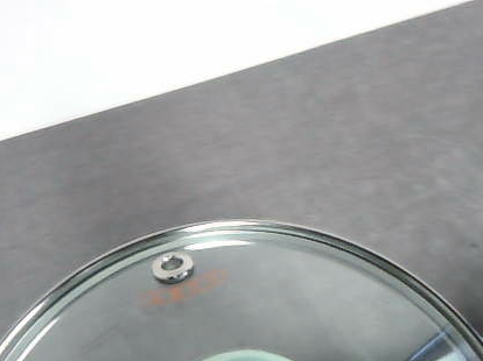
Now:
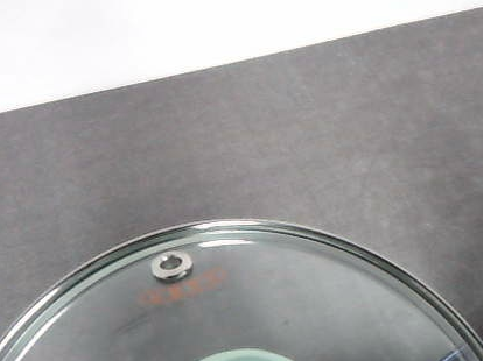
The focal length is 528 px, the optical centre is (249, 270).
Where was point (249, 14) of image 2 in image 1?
[181, 42]
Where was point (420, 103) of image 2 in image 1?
[359, 116]
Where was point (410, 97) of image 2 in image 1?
[348, 111]
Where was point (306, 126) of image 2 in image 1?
[248, 147]
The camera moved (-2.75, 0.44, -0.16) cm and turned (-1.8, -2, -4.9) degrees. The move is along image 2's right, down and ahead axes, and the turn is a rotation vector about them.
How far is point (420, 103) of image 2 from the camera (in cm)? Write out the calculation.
In image 1: (359, 116)
Lens distortion: small
Without the rotation = (359, 116) rotated by (1.8, 2, 4.9) degrees = (393, 107)
Parallax in x = 393 - 420 = -27 px
Pixels from centre = 393 - 249 = 144 px
Depth = (focal length * move right - pixels from centre * move ahead) / parallax = (528 * (-2.75) - 144 * (-0.16)) / (-27) = (-1452 - (-23.04)) / (-27) = -1428.96 / (-27) = 52.9 cm
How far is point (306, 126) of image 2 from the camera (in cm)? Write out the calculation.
In image 1: (248, 147)
Lens distortion: small
Without the rotation = (248, 147) rotated by (1.8, 2, 4.9) degrees = (278, 130)
Parallax in x = 278 - 306 = -28 px
Pixels from centre = 278 - 249 = 29 px
Depth = (focal length * move right - pixels from centre * move ahead) / parallax = (528 * (-2.75) - 29 * (-0.16)) / (-28) = (-1452 - (-4.64)) / (-28) = -1447.36 / (-28) = 51.7 cm
